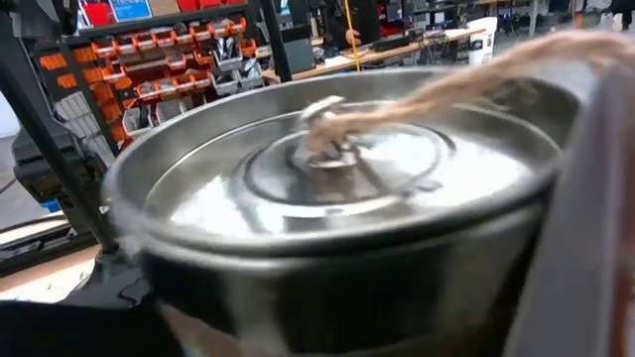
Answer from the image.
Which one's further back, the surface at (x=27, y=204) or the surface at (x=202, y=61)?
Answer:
The surface at (x=27, y=204).
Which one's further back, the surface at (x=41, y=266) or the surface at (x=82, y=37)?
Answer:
The surface at (x=82, y=37).
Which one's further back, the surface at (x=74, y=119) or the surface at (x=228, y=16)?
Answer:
The surface at (x=74, y=119).
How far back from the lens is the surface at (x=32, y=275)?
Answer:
0.44 m.
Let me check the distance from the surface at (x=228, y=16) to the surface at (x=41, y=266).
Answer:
1.79 m.
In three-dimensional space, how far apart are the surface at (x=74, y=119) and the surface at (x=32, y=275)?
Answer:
2.23 m.
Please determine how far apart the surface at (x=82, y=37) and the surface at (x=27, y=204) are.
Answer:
1.64 m.
